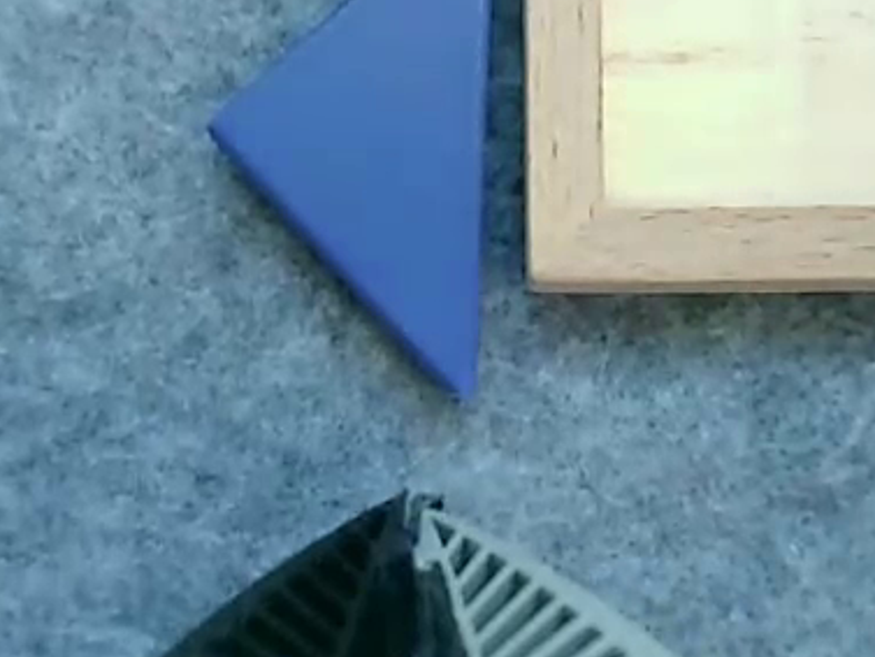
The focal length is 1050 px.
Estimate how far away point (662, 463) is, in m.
0.134
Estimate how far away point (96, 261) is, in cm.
13.5
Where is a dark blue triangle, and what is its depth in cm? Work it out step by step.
Position in the image: (388, 189)
Edges: (209, 129), (483, 139)
Apparent span = √((483 - 209)² + (139 - 129)²) = 274 px
True span ≈ 3.3 cm
Depth = focal length × true span / apparent span = 1050 × 3.3 / 274 = 12.6 cm
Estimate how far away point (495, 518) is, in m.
0.133
